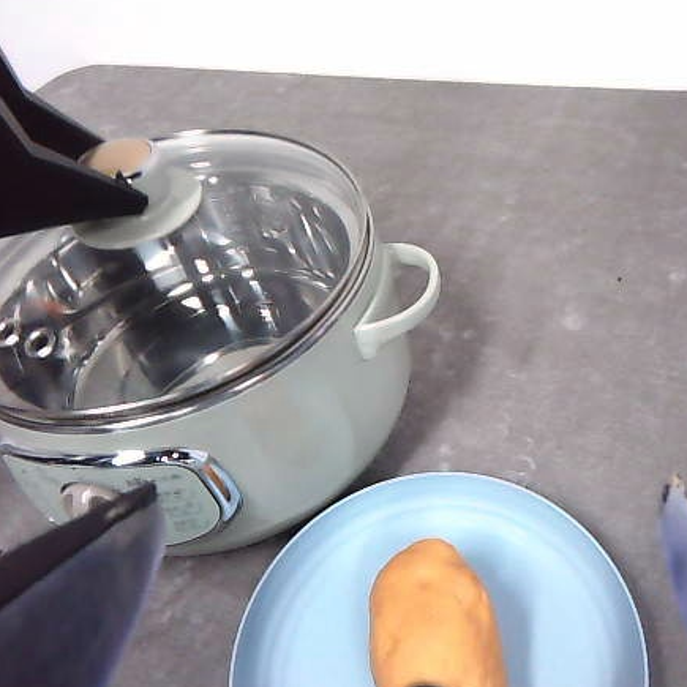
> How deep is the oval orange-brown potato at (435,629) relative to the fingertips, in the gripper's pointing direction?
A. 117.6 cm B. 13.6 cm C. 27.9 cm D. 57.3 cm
B
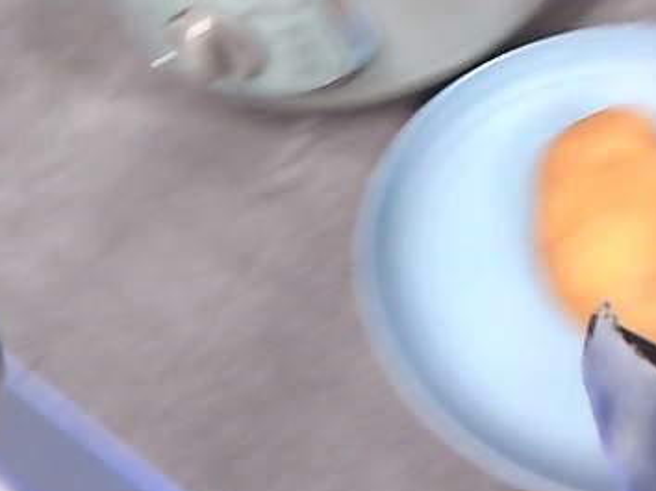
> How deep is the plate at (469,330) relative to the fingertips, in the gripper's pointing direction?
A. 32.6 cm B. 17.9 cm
B
